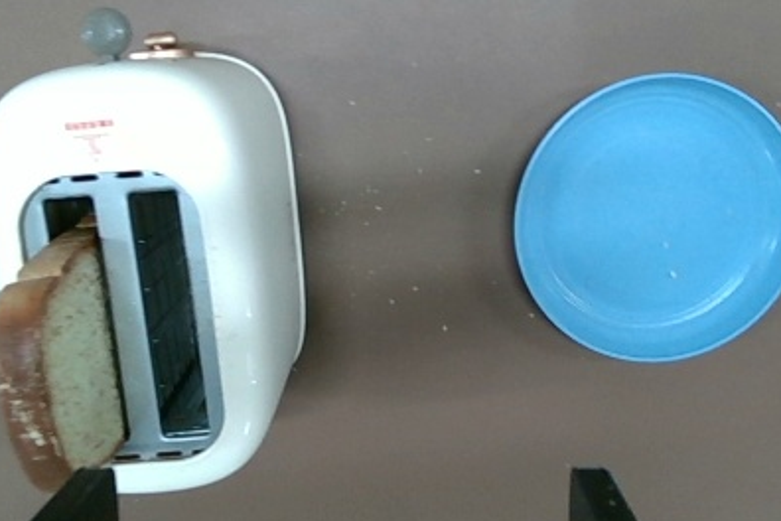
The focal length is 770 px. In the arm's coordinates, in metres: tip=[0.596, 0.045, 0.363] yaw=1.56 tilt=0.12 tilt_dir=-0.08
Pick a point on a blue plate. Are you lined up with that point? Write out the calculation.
Blue plate: at (661, 206)
Spot straight below the gripper: (383, 172)
Offset right in the image ≈ 0.192 m
Offset up in the image ≈ -0.026 m
Image right, in the arm's axes = (cos(yaw), sin(yaw)) = (cos(1.56), sin(1.56)) = (0.011, 1.000)
Image up, in the arm's axes = (-sin(yaw), cos(yaw)) = (-1.000, 0.011)
Move = offset right * image right + offset up * image up = 0.192 * (0.011, 1.000) + (-0.026) * (-1.000, 0.011) = (0.028, 0.192) m
New position = tip + move = (0.596, 0.045) + (0.028, 0.192) = (0.624, 0.237) m
Length of the move = sqrt(0.028^2 + 0.192^2) = 0.194 m
Lined up (within 0.02 m)? 0.194 >= 0.02, so no
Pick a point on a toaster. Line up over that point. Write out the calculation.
Toaster: at (158, 141)
Spot straight below the gripper: (383, 172)
Offset right in the image ≈ -0.102 m
Offset up in the image ≈ 0.048 m
Image right, in the arm's axes = (cos(yaw), sin(yaw)) = (cos(1.56), sin(1.56)) = (0.011, 1.000)
Image up, in the arm's axes = (-sin(yaw), cos(yaw)) = (-1.000, 0.011)
Move = offset right * image right + offset up * image up = -0.102 * (0.011, 1.000) + 0.048 * (-1.000, 0.011) = (-0.049, -0.101) m
New position = tip + move = (0.596, 0.045) + (-0.049, -0.101) = (0.547, -0.056) m
Length of the move = sqrt((-0.049)^2 + (-0.101)^2) = 0.112 m
Lined up to begin with (within 0.02 m)? 0.112 >= 0.02, so no
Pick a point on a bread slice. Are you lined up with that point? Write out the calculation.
Bread slice: at (54, 324)
Spot straight below the gripper: (383, 172)
Offset right in the image ≈ -0.137 m
Offset up in the image ≈ -0.023 m
Image right, in the arm's axes = (cos(yaw), sin(yaw)) = (cos(1.56), sin(1.56)) = (0.011, 1.000)
Image up, in the arm's axes = (-sin(yaw), cos(yaw)) = (-1.000, 0.011)
Move = offset right * image right + offset up * image up = -0.137 * (0.011, 1.000) + (-0.023) * (-1.000, 0.011) = (0.021, -0.137) m
New position = tip + move = (0.596, 0.045) + (0.021, -0.137) = (0.617, -0.092) m
Length of the move = sqrt(0.021^2 + (-0.137)^2) = 0.139 m
Lined up (within 0.02 m)? 0.139 >= 0.02, so no
